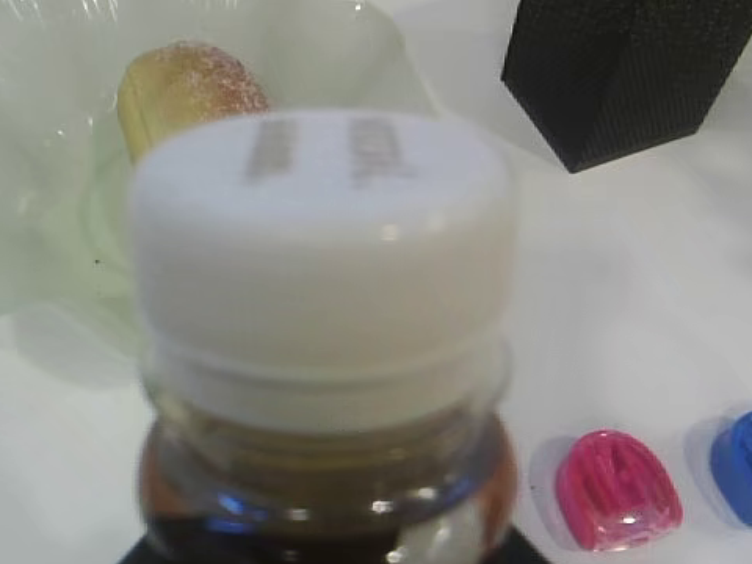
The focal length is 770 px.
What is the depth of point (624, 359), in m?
0.319
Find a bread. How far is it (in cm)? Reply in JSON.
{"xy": [187, 83], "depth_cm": 30.8}
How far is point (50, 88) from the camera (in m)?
0.361
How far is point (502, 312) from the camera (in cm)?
32.1
